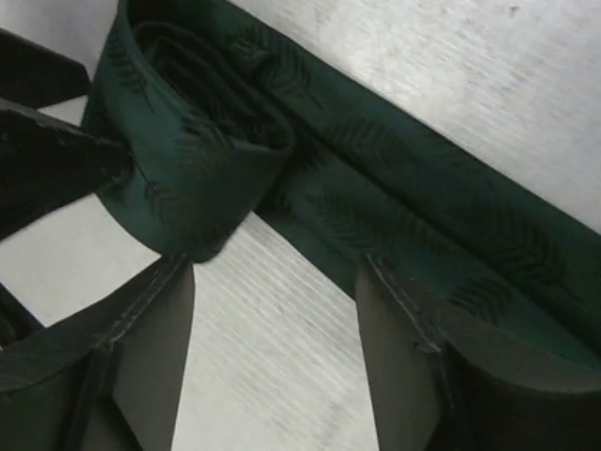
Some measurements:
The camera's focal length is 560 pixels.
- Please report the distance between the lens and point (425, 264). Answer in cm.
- It's roughly 19 cm from the lens.
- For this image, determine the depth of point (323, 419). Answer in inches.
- Roughly 10 in.
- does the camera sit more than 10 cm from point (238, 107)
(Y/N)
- Y.
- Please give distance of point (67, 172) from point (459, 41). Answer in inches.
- About 5 in, straight-line.
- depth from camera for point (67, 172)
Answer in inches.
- I'd say 6 in.
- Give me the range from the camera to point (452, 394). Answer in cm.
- Close to 7 cm.
